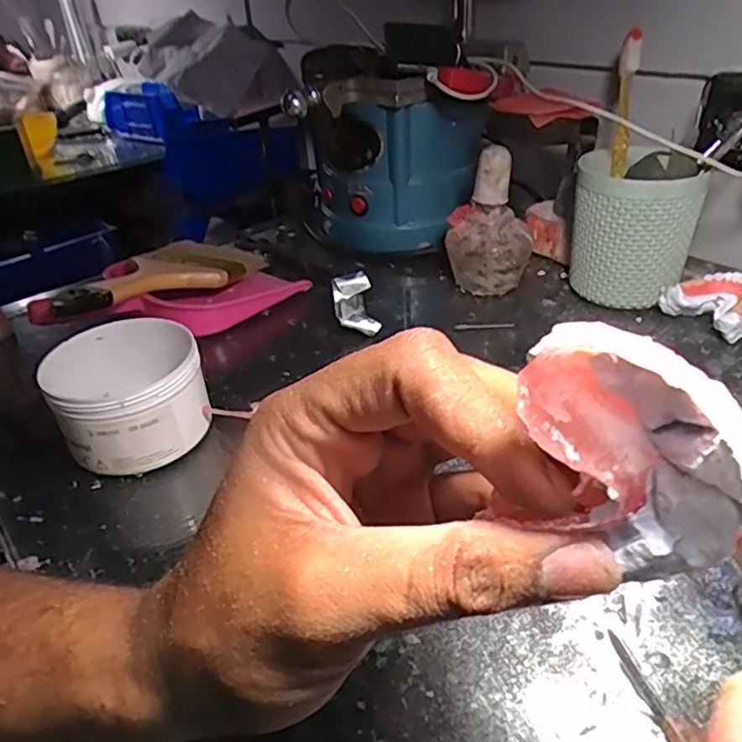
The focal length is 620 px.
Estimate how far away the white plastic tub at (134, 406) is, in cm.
39.6
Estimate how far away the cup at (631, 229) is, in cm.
50.7
